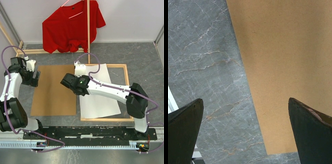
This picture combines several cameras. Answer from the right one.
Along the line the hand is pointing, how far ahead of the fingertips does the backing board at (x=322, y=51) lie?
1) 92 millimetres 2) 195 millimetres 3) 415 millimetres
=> 1
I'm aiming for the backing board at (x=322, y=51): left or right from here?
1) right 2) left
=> 1
